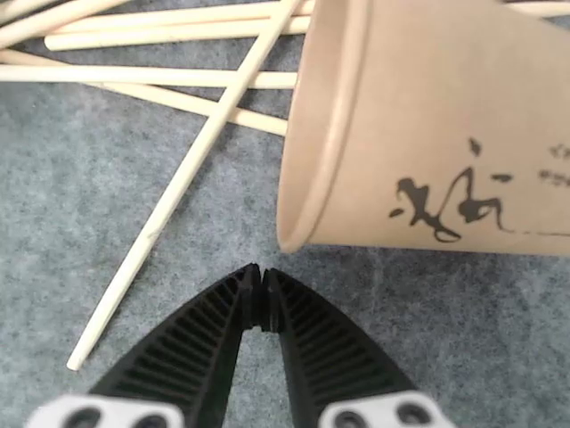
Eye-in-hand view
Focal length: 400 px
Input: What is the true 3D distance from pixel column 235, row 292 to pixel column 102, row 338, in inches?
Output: roughly 2.2 in
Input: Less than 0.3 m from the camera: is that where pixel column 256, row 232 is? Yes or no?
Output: yes
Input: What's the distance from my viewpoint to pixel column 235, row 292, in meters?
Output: roughly 0.119 m
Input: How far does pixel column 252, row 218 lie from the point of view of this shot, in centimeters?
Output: roughly 14.2 cm
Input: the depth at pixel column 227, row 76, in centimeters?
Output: roughly 14.2 cm
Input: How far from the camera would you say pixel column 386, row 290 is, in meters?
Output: roughly 0.136 m
